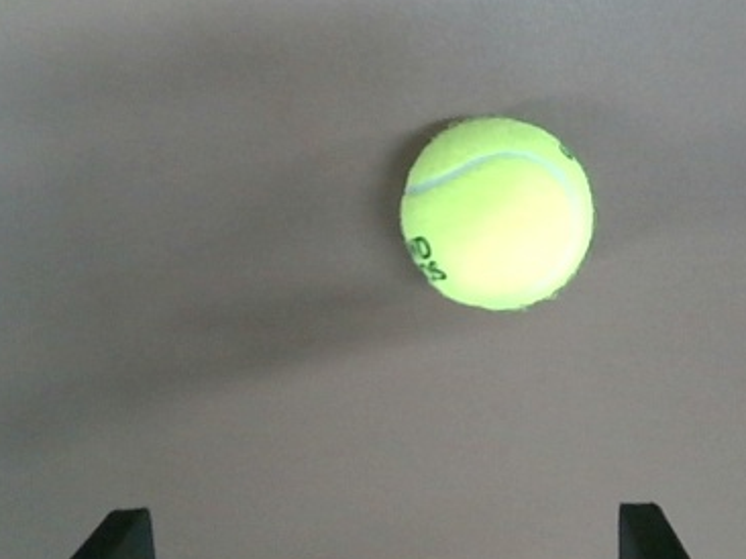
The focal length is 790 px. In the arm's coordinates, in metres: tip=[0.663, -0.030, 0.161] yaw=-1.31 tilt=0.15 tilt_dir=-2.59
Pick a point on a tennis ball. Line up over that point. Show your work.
Tennis ball: at (496, 198)
Where the gripper would land: (390, 277)
Gap right in the picture: about 0.037 m
Gap up in the picture: about 0.044 m
Picture right, in the arm's axes = (cos(yaw), sin(yaw)) = (cos(-1.31), sin(-1.31)) = (0.258, -0.966)
Picture up, in the arm's axes = (-sin(yaw), cos(yaw)) = (0.966, 0.258)
Move = gap right * picture right + gap up * picture up = 0.037 * (0.258, -0.966) + 0.044 * (0.966, 0.258) = (0.052, -0.024) m
Target = tip + move = (0.663, -0.030) + (0.052, -0.024) = (0.715, -0.054) m
Length of the move = sqrt(0.052^2 + (-0.024)^2) = 0.057 m
Lined up to begin with (within 0.02 m)? 0.057 >= 0.02, so no
